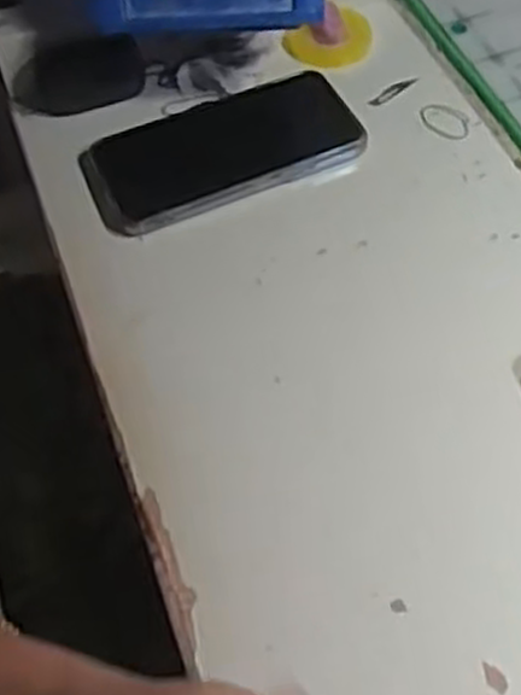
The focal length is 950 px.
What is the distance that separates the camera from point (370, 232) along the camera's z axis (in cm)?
49.6

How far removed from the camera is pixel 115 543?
1.774 feet

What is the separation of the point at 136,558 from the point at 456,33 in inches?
14.38

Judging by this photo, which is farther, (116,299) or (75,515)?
(75,515)

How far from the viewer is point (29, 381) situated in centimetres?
54.4

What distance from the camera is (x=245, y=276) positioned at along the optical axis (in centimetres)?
48.6

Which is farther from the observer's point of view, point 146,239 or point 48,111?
point 48,111

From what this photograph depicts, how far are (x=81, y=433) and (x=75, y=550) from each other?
6.4cm

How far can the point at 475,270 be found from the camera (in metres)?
0.48

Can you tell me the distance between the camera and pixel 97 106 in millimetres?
561

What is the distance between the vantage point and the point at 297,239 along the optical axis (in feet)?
1.63

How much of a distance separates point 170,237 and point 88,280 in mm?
50

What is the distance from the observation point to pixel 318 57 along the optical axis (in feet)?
1.90

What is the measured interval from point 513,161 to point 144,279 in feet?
0.71

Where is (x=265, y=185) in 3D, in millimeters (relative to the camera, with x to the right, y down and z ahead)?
(3, -89, 515)

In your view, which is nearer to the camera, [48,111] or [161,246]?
[161,246]

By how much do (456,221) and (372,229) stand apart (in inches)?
1.79

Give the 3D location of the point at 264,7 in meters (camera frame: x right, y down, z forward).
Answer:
(0.002, -0.181, 0.488)

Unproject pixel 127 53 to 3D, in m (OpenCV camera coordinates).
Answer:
(-0.082, -0.179, 0.565)

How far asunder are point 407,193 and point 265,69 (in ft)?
0.41

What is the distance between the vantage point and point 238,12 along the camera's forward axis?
0.49 meters
